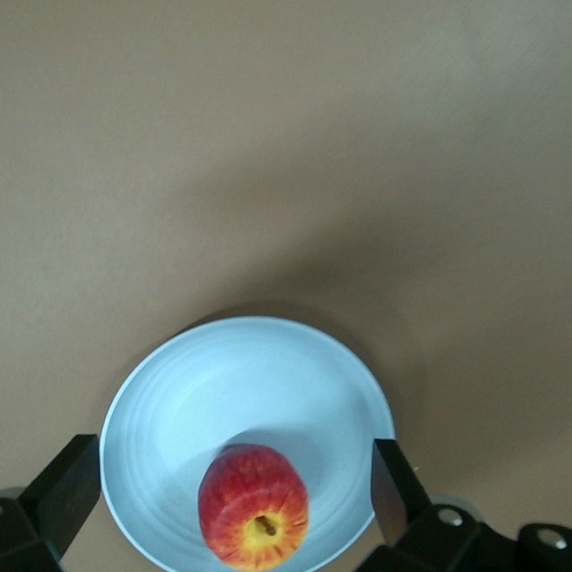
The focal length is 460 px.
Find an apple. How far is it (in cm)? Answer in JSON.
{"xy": [253, 507], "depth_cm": 27.2}
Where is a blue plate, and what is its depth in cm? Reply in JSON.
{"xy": [192, 395], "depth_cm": 32.0}
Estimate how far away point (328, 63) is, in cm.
29.6
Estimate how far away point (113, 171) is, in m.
0.296
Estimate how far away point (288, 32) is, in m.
0.291
